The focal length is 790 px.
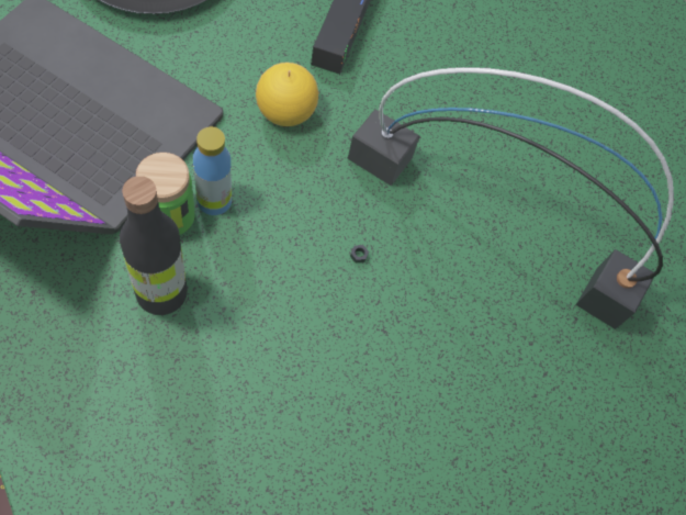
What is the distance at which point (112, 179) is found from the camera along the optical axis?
0.955 metres

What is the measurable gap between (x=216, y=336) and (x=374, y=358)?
0.182 meters

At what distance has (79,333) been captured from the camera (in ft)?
2.888

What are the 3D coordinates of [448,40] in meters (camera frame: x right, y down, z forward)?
(0.149, -0.308, 1.130)

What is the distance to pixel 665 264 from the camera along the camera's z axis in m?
1.011

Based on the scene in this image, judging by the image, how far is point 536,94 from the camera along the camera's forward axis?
3.625 ft

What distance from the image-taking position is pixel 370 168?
100.7cm

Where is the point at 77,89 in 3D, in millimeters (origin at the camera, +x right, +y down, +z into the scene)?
(-342, -216, 1006)

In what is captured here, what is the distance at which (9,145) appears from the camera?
3.149 ft

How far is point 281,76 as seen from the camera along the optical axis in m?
0.978

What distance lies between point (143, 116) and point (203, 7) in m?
0.210

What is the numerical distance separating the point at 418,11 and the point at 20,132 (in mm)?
576

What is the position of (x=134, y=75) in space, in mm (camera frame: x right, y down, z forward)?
(-273, -239, 1027)

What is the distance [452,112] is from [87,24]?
507 millimetres

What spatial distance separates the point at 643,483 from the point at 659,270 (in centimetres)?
23.4

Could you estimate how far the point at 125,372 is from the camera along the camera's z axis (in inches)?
34.15

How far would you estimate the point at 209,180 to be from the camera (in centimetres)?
89.2
